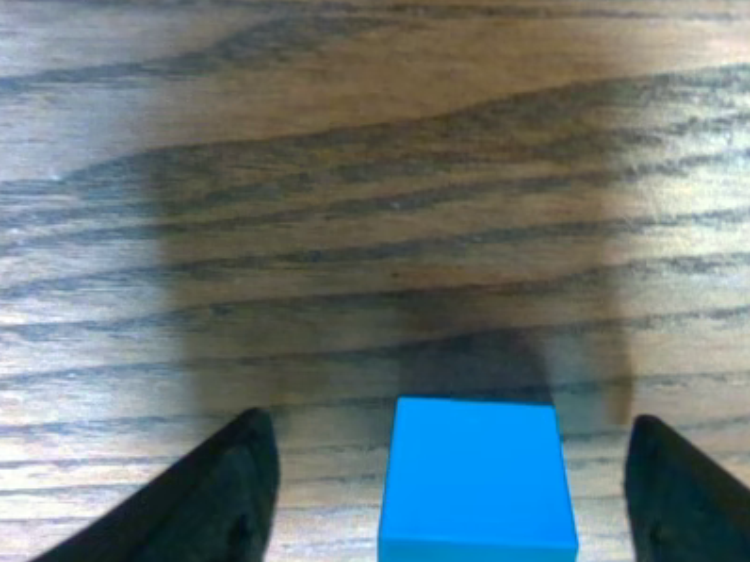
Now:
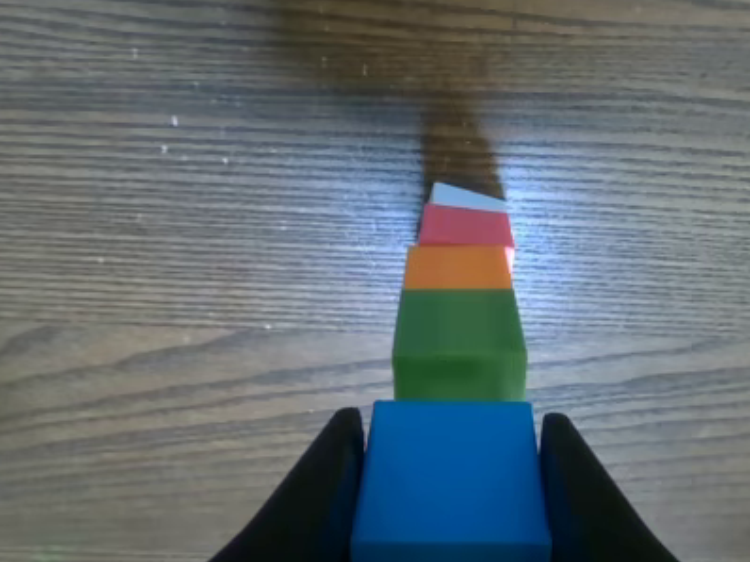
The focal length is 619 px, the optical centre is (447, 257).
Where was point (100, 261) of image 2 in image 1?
out of view
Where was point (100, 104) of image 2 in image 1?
out of view
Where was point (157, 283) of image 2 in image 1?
out of view
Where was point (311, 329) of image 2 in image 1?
out of view
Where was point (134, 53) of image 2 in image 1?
out of view
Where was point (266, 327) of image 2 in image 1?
out of view
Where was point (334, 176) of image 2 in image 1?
out of view
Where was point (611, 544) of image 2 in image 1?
on the gripper
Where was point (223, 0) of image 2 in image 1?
out of view
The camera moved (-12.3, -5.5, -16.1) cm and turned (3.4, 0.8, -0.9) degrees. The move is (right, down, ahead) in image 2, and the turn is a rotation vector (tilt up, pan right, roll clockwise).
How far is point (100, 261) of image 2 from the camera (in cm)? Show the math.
Same point in image 1: out of view, so can't triangulate
Depth by eye ≈ 22.4 cm
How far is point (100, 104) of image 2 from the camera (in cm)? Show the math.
Same point in image 1: out of view, so can't triangulate
Depth by eye ≈ 20.1 cm
